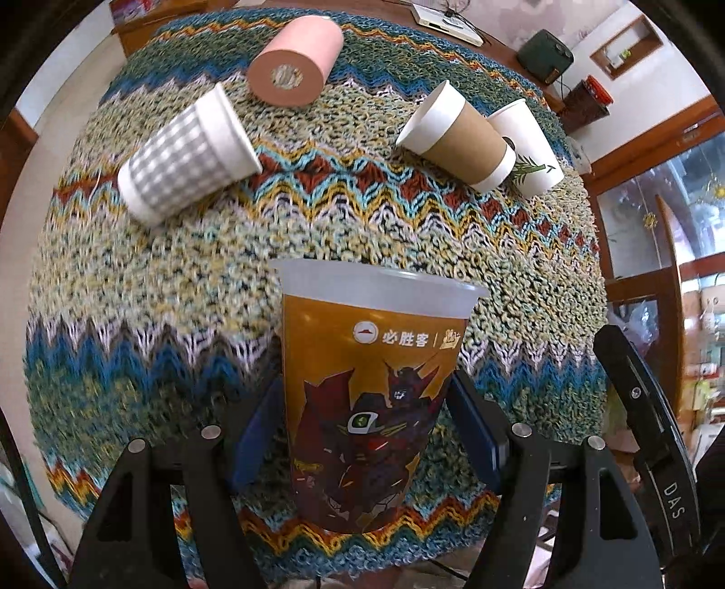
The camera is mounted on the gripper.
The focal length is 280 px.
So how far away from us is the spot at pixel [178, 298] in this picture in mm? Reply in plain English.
From where the picture was taken, the spot at pixel [178, 298] is about 155 millimetres away.
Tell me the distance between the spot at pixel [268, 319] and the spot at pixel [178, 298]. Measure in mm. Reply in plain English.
The direct distance between the spot at pixel [268, 319] and the spot at pixel [178, 298] works out to 65 millimetres.
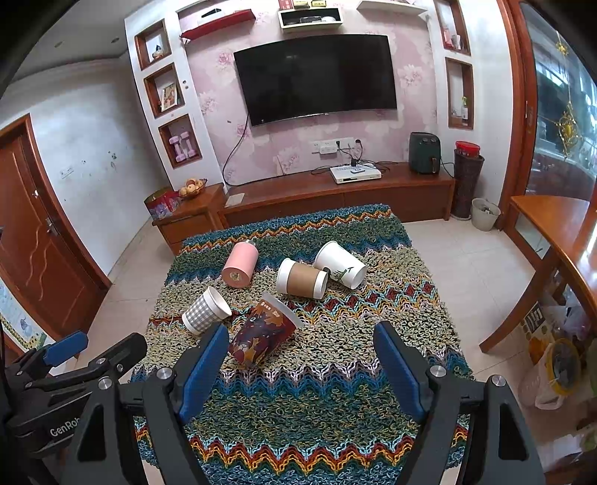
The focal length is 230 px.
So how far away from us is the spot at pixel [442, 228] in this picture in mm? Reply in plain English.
From where the picture was taken, the spot at pixel [442, 228] is about 1505 millimetres away.
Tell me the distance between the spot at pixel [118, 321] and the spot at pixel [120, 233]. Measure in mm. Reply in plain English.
The direct distance between the spot at pixel [118, 321] and the spot at pixel [120, 233] works out to 1159 millimetres.
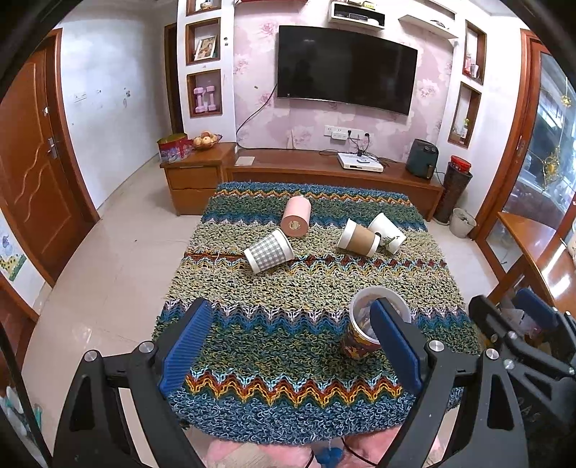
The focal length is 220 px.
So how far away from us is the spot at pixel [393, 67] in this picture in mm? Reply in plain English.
From where the picture was taken, the spot at pixel [393, 67] is about 1165 millimetres away.
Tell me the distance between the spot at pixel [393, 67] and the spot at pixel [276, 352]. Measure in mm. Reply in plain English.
The direct distance between the spot at pixel [393, 67] and the spot at pixel [276, 352] works out to 1907 millimetres.
